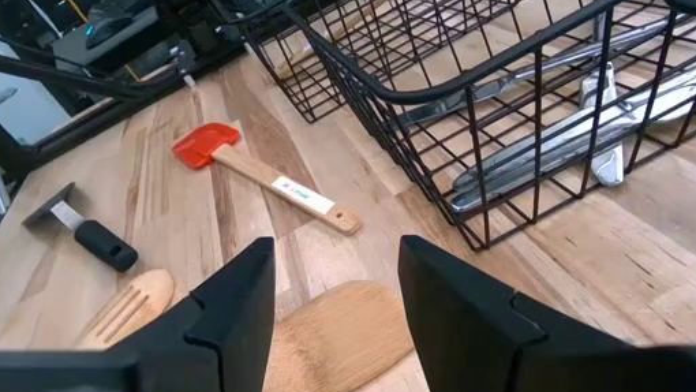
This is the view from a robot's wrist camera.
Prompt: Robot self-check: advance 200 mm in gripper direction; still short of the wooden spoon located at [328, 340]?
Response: nope

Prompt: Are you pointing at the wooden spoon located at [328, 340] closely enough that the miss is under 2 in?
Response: nope

